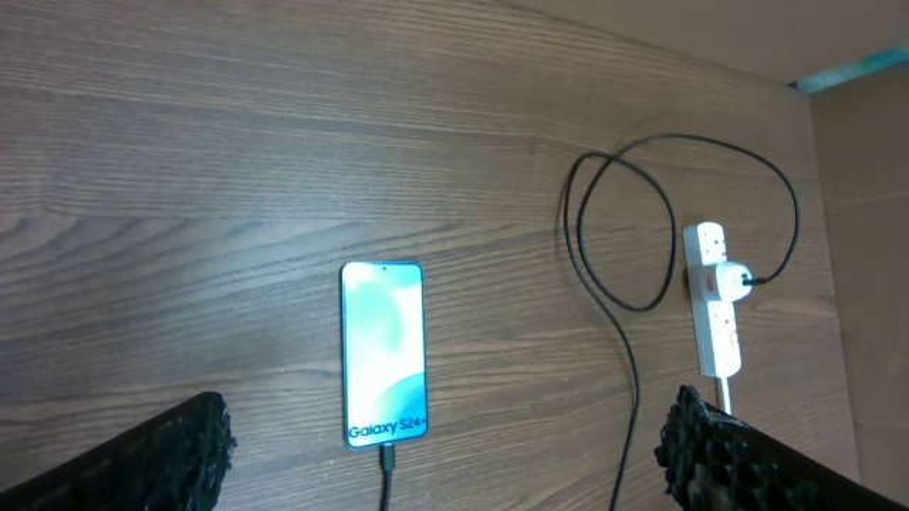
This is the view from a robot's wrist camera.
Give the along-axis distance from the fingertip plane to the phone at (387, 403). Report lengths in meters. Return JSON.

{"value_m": 0.235}

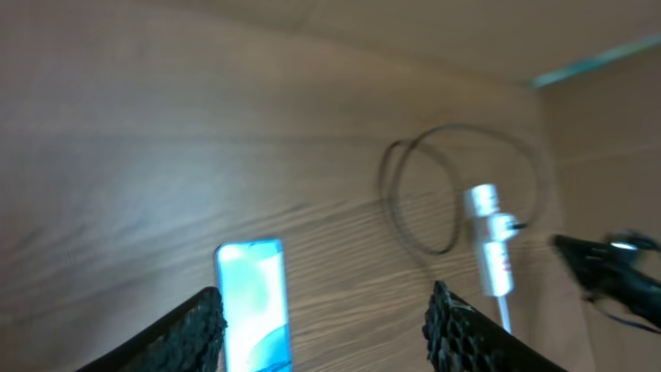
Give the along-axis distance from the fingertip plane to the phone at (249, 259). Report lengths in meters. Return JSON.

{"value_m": 0.235}

